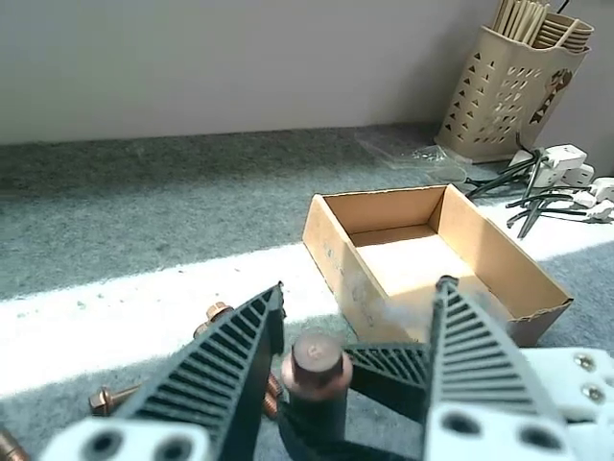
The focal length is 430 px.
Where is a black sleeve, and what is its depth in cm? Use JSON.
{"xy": [316, 416], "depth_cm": 12.5}
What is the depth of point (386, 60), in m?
0.549
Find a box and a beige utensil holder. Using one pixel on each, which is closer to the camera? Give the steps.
Box: at (481, 245), depth ≈ 38.9 cm
Beige utensil holder: at (508, 82), depth ≈ 51.2 cm
Depths: 38.9 < 51.2
Answer: box
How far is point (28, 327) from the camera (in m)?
0.271
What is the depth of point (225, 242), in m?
0.367
